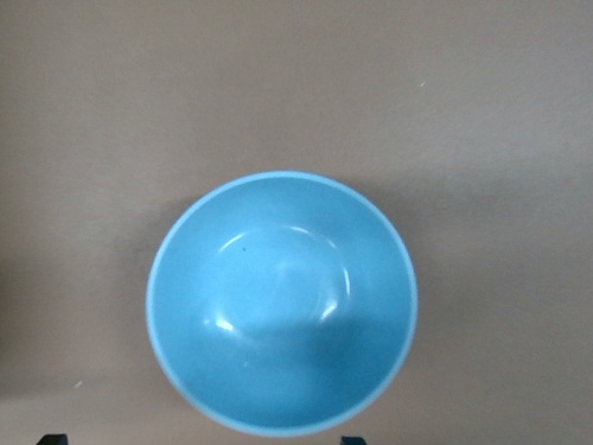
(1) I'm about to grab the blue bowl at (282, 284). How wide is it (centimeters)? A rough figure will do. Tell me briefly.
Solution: The real-world width of the blue bowl at (282, 284) is close to 14 cm.
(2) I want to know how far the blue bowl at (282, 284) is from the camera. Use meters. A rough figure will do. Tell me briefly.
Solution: The blue bowl at (282, 284) is at a depth of 0.27 m.
